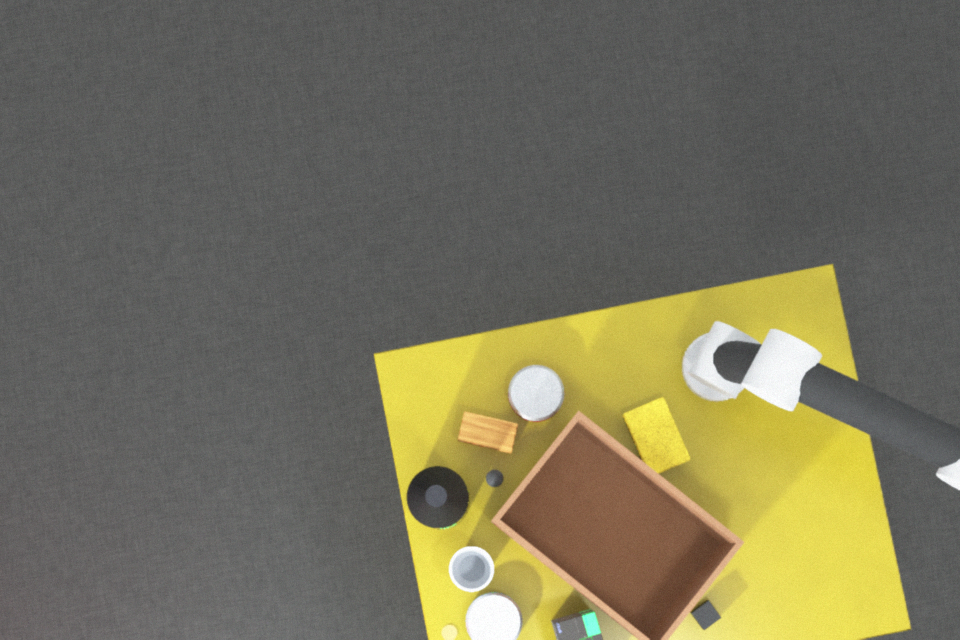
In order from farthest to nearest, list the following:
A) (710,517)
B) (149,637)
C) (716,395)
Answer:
(149,637), (716,395), (710,517)

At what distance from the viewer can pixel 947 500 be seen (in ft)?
13.553

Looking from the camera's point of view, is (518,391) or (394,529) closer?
(518,391)

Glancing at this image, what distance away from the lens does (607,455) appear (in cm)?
339.2

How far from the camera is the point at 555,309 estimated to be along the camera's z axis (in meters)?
4.171

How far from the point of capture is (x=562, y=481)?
11.116 ft

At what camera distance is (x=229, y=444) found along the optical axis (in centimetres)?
414.8

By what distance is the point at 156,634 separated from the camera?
4114 mm

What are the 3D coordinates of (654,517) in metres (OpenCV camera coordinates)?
(0.265, 0.300, 3.382)

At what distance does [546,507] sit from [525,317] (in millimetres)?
837

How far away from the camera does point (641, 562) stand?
11.074 ft

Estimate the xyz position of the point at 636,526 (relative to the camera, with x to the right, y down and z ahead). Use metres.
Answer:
(0.238, 0.313, 3.381)

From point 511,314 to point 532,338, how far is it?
2.486 feet

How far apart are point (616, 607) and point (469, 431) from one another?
1.139 feet

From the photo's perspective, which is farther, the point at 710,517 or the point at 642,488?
the point at 642,488

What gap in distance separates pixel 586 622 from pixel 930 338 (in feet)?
4.038

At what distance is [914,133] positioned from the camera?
4.201 meters
